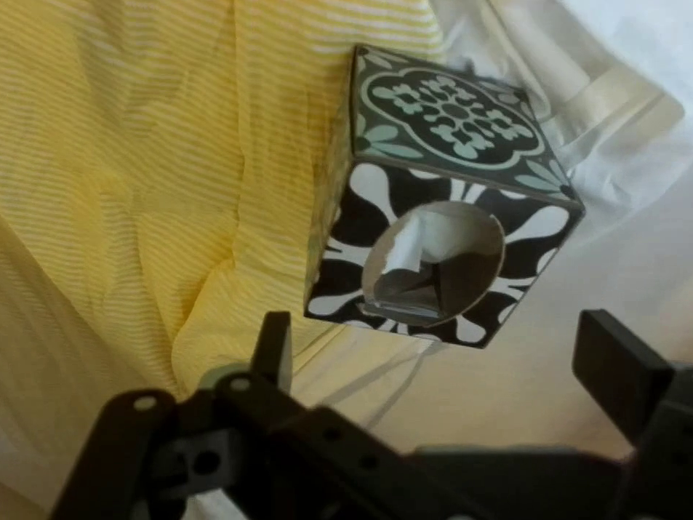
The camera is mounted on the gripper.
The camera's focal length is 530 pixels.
Q1. Which of the surface at column 643, row 118 and the surface at column 348, row 414 is at the greater distance from the camera?
A: the surface at column 643, row 118
B: the surface at column 348, row 414
A1. B

Q2. In this picture, how far from the camera is the surface at column 385, row 260?
A: 0.122 metres
B: 0.266 metres
A2. B

Q3. The tissue box near column 454, row 118: more than 0.6 metres from the lens or not?
A: No
B: Yes
A3. A

